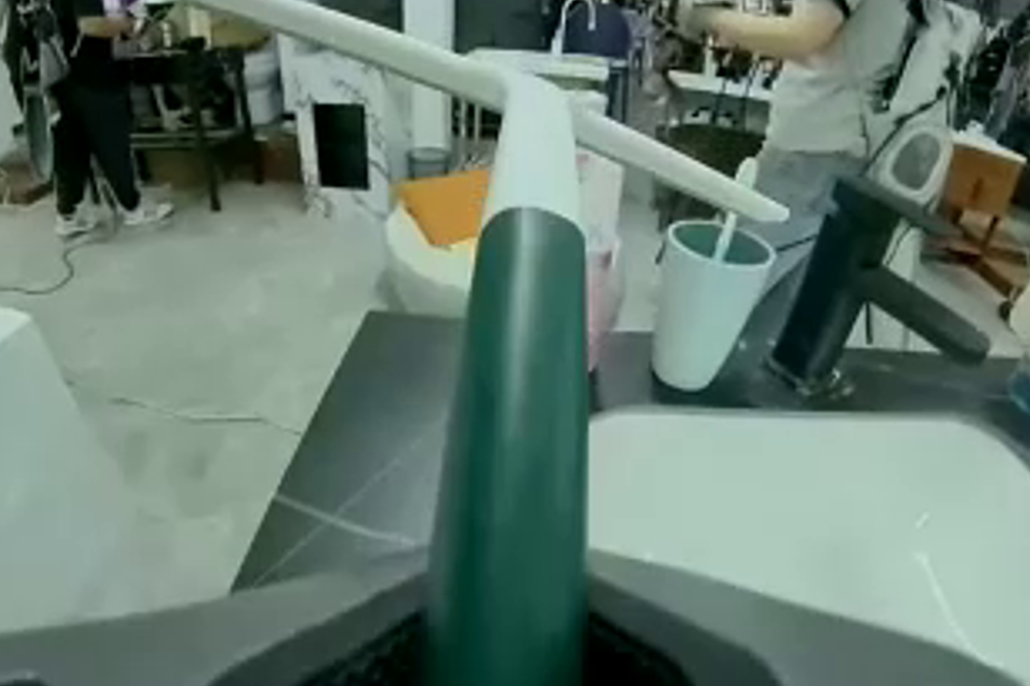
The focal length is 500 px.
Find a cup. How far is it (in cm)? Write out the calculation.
Location: (707, 299)
Endpoints: (660, 301), (747, 311)
Span in pixels = √((747 − 660)² + (311 − 301)²) = 88 px
Physical span ≈ 6.3 cm
Distance = focal length × physical span / span in pixels = 500 × 6.3 / 88 = 35.8 cm
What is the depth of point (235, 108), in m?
2.883
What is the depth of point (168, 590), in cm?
95.6
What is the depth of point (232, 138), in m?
2.750
